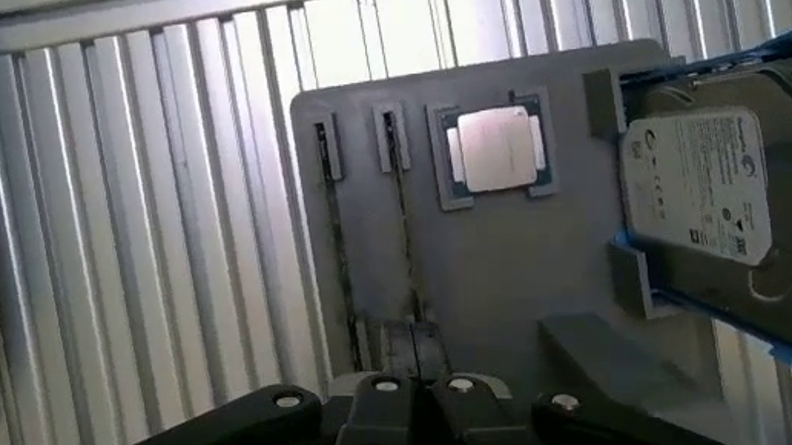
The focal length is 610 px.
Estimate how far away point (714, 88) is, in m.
0.23
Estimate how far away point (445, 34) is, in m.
0.34
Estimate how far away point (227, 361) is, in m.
0.34
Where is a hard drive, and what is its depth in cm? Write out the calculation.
Position in the image: (731, 192)
Endpoints: (718, 70), (750, 326)
Size in pixels = sqrt((750 - 718)**2 + (326 - 70)**2) = 258 px
True size ~ 9.9 cm
Depth = focal length * true size / size in pixels = 610 * 9.9 / 258 = 23.4 cm
